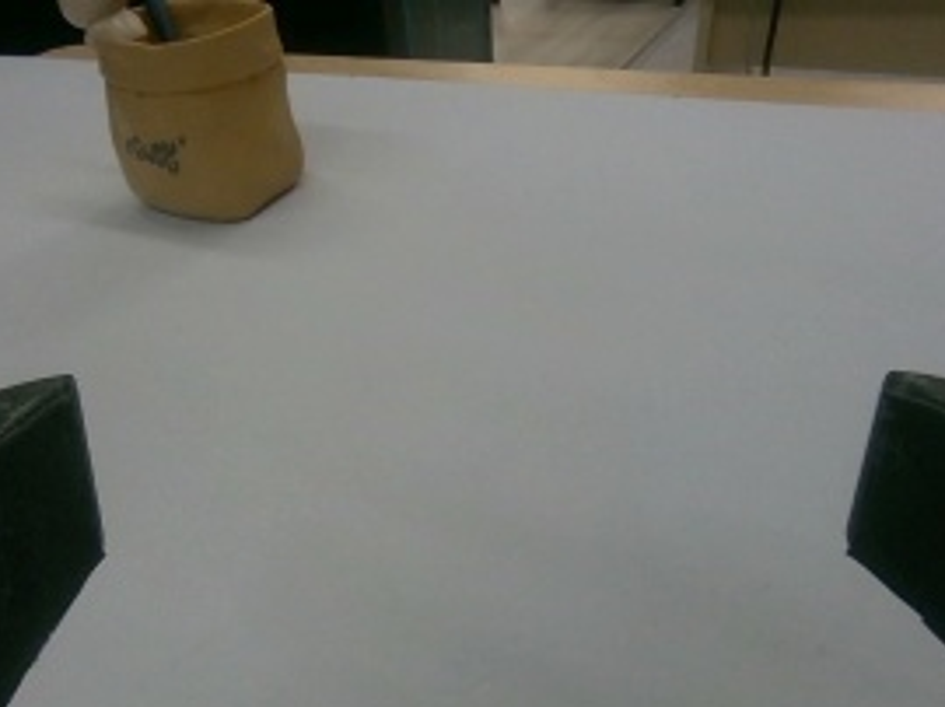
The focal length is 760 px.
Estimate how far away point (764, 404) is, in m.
0.208
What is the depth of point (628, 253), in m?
0.278
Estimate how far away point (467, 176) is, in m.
0.348
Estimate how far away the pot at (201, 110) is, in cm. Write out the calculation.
Physical span ≈ 7.8 cm
Opposite edges: (110, 131), (285, 94)
Span in the image = √((285 - 110)² + (131 - 94)²) = 179 px
Distance from the camera = focal length × physical span / span in the image = 760 × 7.8 / 179 = 33.1 cm
